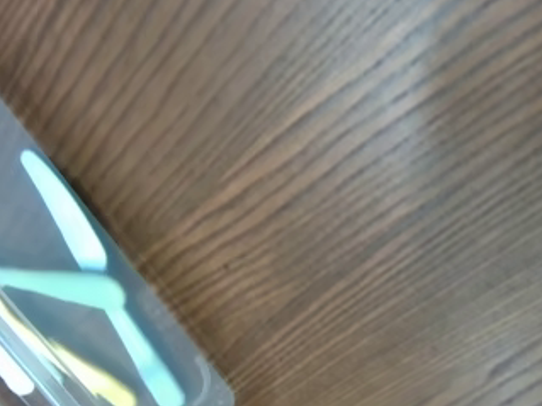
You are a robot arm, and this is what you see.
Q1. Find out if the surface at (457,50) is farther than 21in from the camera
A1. no

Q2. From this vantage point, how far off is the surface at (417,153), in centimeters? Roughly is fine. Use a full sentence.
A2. The surface at (417,153) appears at a camera distance of 25cm.

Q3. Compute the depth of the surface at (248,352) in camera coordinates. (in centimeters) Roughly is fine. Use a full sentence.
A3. The surface at (248,352) appears at a camera distance of 33cm.

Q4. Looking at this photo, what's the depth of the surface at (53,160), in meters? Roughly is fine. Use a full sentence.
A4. Seen from the camera, the surface at (53,160) lies at a depth of 0.33m.

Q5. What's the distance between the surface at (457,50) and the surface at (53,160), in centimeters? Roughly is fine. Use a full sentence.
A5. The real-world distance between the surface at (457,50) and the surface at (53,160) is approximately 23cm.

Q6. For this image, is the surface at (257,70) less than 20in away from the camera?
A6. yes

